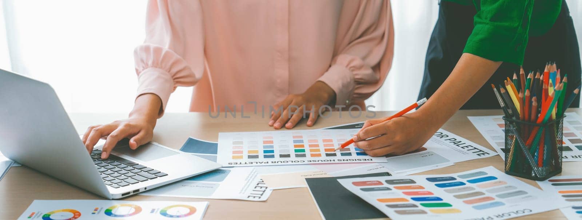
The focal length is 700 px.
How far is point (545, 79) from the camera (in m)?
1.050
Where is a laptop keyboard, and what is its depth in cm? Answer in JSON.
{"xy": [123, 170], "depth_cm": 109.0}
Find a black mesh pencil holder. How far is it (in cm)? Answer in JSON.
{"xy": [533, 148], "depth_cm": 104.2}
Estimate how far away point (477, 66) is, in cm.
119.2
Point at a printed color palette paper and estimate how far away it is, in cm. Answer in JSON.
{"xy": [288, 148], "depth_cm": 122.9}
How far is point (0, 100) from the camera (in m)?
1.024
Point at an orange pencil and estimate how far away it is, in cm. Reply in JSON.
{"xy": [389, 119], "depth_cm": 120.9}
